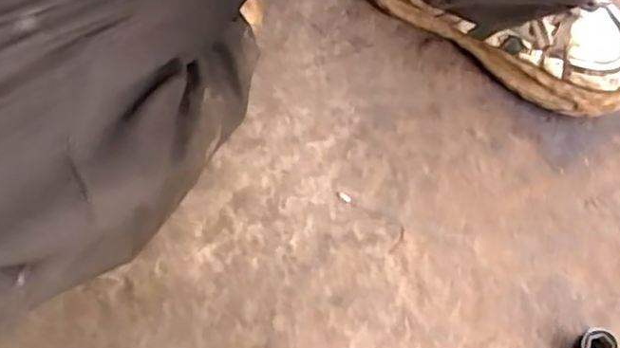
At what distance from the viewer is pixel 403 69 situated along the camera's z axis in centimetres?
63.6

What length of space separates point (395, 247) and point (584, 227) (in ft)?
0.536

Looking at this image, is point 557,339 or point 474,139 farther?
point 474,139

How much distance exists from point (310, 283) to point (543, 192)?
0.215 metres

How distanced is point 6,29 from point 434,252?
0.390 meters

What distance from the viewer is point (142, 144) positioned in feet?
1.018

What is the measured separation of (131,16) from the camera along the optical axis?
32.0 centimetres

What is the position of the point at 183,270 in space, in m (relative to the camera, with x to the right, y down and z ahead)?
(-0.106, 0.082, 0.598)

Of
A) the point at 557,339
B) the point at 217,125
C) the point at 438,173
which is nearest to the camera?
the point at 217,125

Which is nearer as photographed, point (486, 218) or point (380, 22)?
point (486, 218)

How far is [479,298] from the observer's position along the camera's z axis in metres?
0.557

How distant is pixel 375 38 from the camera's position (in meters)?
0.651

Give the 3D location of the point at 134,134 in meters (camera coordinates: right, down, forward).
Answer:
(-0.077, -0.018, 0.314)

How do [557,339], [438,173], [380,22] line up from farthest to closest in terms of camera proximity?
[380,22]
[438,173]
[557,339]

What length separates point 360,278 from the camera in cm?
57.4

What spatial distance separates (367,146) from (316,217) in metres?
0.079

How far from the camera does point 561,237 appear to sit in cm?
56.5

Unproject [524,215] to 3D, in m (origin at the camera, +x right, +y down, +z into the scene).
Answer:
(0.184, 0.036, 0.574)

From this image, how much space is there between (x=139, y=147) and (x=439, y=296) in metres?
0.332

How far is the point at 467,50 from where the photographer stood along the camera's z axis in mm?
632

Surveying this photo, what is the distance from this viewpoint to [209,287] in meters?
0.586

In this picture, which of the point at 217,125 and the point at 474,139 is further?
the point at 474,139

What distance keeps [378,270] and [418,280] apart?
3.4 cm
